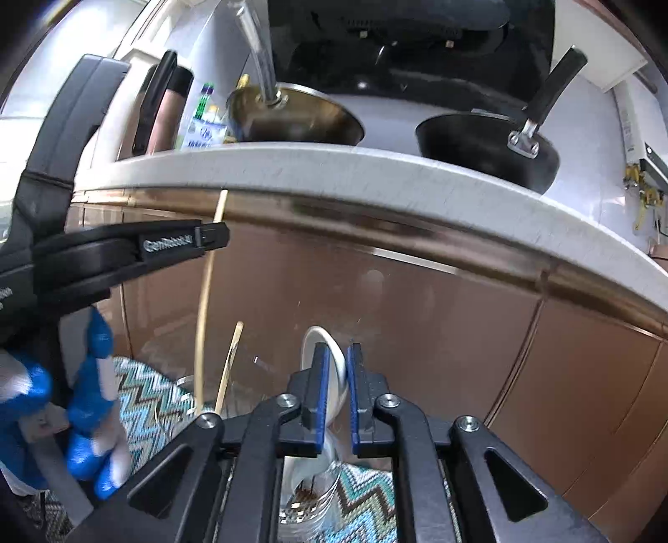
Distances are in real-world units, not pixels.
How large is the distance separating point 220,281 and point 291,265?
0.091 m

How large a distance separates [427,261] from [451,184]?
6.6 cm

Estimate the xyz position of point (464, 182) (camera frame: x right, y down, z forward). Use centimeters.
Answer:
(9.8, -8.0, 17.4)

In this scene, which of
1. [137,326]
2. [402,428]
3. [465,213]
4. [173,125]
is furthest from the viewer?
[173,125]

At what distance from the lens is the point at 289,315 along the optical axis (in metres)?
0.247

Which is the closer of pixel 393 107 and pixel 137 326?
pixel 137 326

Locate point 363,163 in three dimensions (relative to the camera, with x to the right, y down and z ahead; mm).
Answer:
(19, -98, 192)

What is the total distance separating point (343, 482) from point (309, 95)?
1.881 ft

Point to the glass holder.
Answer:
(309, 501)

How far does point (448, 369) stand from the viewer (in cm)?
21.9

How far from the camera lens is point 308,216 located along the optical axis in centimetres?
22.0

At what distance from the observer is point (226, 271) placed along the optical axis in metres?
0.256

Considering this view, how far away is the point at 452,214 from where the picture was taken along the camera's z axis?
0.183m

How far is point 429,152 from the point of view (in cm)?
44.1

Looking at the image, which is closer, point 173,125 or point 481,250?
point 481,250

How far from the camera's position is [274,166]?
0.695 ft

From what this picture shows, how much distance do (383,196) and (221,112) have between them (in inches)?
26.60

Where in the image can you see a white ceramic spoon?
(338,374)

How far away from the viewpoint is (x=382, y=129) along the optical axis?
70.2 centimetres
